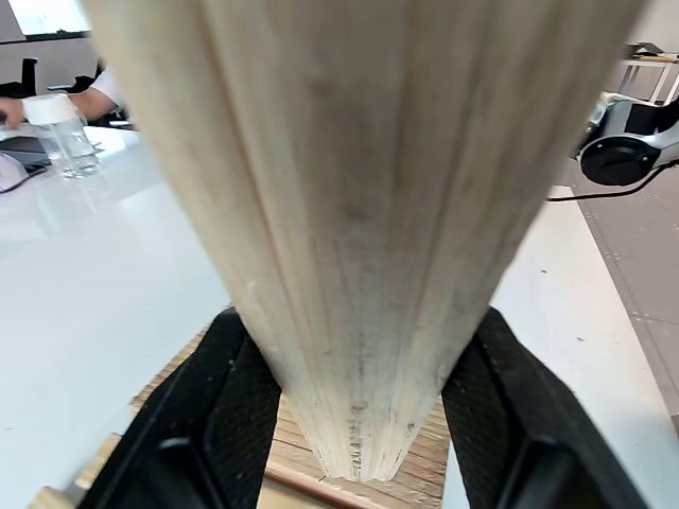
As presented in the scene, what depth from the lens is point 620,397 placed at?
0.274 meters

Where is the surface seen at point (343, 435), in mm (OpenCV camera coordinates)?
(-2, 44, 89)

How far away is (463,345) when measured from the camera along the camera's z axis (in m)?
0.064

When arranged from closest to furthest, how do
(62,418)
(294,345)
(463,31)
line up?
(463,31)
(294,345)
(62,418)

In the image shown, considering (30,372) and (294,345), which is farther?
(30,372)

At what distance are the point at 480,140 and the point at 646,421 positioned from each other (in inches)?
13.45

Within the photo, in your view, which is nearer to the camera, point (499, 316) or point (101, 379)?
point (499, 316)

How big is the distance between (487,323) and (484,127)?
0.144ft

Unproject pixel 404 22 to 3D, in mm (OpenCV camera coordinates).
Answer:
(5, -23, 30)

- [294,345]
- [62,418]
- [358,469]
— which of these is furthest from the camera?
[62,418]

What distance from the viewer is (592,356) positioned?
307 millimetres

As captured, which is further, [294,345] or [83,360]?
[83,360]

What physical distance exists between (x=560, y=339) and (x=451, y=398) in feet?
1.027

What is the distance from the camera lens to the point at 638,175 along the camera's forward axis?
354 mm

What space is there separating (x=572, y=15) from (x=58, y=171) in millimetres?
929

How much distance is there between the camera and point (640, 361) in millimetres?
303

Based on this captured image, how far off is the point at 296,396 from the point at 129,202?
0.647m

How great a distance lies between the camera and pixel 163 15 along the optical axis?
30 mm

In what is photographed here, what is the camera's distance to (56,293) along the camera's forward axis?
382 millimetres

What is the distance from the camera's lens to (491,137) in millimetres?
36

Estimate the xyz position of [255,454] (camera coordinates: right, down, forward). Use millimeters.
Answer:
(-20, 38, 68)

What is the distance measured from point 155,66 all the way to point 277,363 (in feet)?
0.179

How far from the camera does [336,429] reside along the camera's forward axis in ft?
0.284
